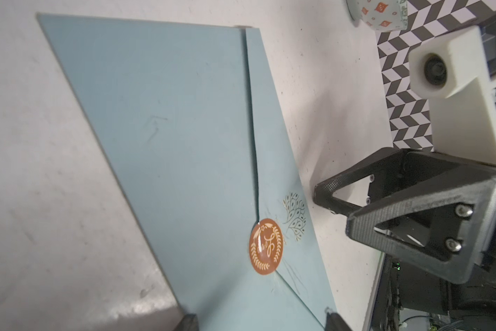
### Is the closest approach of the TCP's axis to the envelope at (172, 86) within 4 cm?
no

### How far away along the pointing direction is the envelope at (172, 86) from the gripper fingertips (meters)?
about 0.046 m

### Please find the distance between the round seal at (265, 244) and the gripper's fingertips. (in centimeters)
about 5.2 cm

